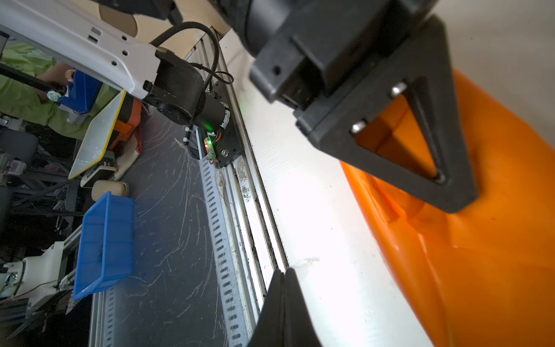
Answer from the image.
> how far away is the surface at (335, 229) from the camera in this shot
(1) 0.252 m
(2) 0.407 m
1
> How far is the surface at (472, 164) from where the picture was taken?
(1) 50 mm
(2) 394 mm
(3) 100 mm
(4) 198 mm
3
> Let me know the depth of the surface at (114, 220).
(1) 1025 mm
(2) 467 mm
2
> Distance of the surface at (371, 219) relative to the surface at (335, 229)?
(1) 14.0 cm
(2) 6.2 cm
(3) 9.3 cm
1
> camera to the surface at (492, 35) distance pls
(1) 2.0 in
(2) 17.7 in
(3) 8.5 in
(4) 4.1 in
3
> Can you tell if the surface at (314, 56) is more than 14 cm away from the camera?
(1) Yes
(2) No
2
